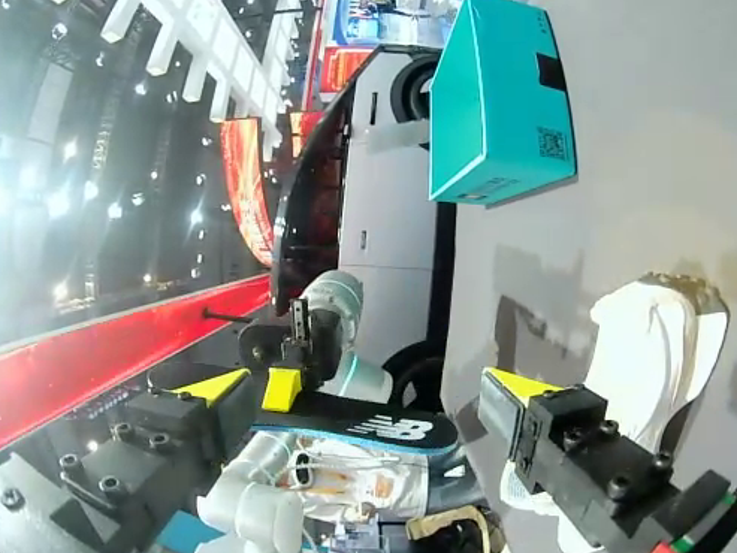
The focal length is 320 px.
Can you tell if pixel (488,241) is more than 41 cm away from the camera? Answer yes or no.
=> yes
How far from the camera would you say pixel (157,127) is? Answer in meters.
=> 4.271 m
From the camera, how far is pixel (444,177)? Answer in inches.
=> 27.4 in
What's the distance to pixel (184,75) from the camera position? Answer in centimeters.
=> 443.1 cm
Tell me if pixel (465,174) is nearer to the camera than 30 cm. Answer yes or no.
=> no
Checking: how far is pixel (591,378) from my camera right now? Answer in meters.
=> 0.205 m
